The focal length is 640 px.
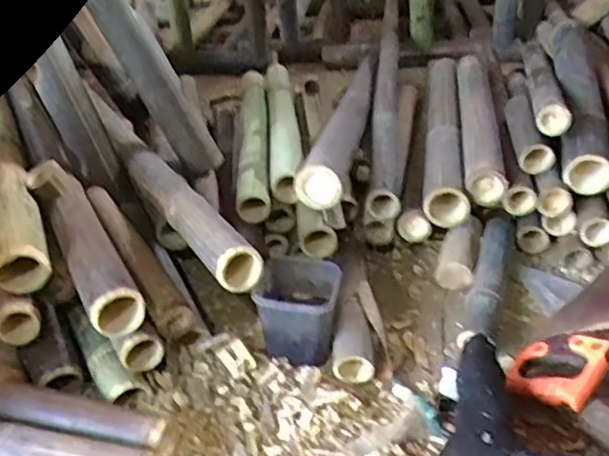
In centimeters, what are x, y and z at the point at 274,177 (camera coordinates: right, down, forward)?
(-5.3, -8.9, 110.5)

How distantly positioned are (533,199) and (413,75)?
0.91 meters

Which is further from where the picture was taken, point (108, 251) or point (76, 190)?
point (76, 190)

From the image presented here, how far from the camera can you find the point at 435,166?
42.70 inches

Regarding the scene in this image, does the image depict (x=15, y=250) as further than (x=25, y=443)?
Yes

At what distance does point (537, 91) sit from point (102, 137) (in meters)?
0.82

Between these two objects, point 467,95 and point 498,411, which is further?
point 467,95

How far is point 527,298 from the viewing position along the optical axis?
3.306ft

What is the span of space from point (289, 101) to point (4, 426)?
2.952 feet

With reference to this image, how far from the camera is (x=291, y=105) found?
1396 millimetres

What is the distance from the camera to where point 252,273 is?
83.2 centimetres

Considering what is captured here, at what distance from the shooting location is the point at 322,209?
101.4 centimetres

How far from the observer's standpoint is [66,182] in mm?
1040

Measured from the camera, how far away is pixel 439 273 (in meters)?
1.05

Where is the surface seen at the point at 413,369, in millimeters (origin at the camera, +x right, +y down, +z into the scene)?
(153, 199, 898)

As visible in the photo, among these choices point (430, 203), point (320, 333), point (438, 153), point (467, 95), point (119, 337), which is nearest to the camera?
point (119, 337)

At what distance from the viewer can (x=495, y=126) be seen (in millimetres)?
1195

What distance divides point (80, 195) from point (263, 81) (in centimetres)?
64.7

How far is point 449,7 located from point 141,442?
1861mm

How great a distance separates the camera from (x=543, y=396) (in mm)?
797

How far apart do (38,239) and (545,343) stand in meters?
0.71

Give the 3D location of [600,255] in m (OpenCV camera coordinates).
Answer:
(0.507, 0.048, 1.088)

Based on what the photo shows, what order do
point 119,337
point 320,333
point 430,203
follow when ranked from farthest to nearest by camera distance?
point 430,203, point 320,333, point 119,337
